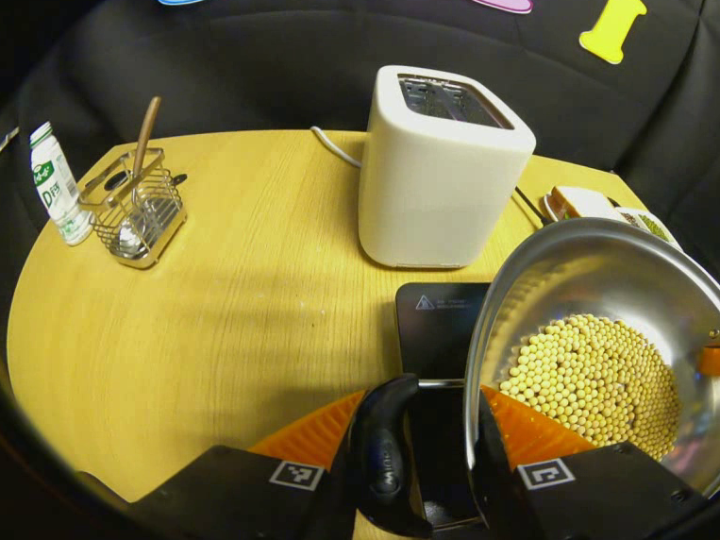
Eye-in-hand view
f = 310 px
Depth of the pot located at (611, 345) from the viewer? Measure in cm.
17.2cm.
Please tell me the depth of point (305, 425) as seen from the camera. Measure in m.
0.104m.
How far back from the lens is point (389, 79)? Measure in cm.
24.0cm.
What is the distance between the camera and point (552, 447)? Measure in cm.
6.8cm.
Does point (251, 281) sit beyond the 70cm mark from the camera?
No.
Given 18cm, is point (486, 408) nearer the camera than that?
Yes.
